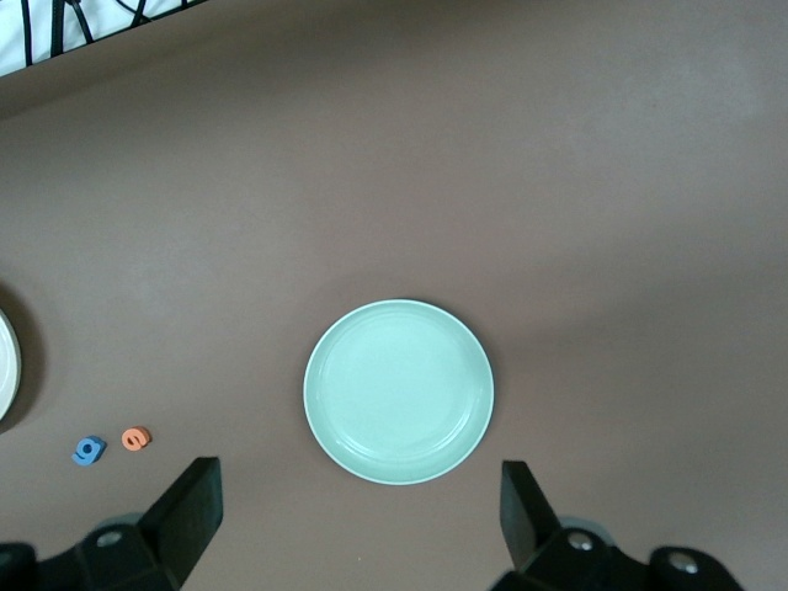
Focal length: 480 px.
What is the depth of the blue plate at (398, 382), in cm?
50.3
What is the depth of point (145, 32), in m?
0.488
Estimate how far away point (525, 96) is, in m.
0.487
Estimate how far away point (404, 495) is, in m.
0.534
